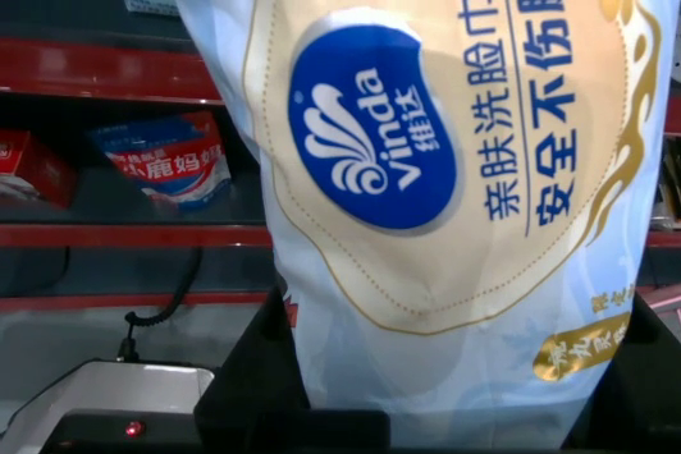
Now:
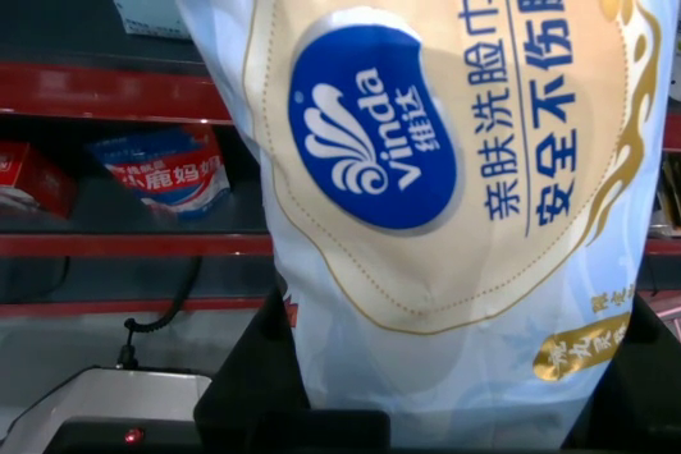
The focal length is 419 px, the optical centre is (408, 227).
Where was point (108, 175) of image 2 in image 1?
[108, 164]
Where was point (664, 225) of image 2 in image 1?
[666, 217]
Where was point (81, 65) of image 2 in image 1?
[80, 43]
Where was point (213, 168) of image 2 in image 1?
[213, 157]
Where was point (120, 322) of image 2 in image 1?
[121, 316]
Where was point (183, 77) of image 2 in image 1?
[182, 55]
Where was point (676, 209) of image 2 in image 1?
[678, 201]
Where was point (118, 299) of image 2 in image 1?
[119, 293]
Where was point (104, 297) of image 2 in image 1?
[104, 290]
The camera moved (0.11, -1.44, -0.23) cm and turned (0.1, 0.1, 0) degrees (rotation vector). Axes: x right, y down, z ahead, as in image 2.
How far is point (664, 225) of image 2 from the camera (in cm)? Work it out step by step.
Match in image 1: (666, 217)
Lens distortion: small
Without the rotation = (666, 217) rotated by (-0.1, -0.1, 0) degrees = (665, 218)
Shift in y = 218 - 225 = -7 px, too small to triangulate
Estimated depth ~ 83.1 cm
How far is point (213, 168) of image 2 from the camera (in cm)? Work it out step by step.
Match in image 1: (213, 157)
Lens distortion: small
Without the rotation = (213, 157) rotated by (-0.1, -0.1, 0) degrees = (212, 158)
Shift in y = 158 - 168 = -10 px
Pixels from centre = 158 - 227 = -69 px
Depth = (focal length * move down - pixels from centre * move ahead) / shift = (419 * (-1.44) - (-69) * (-0.23)) / (-10) = (-603.36 - 15.87) / (-10) = -619.23 / (-10) = 61.9 cm
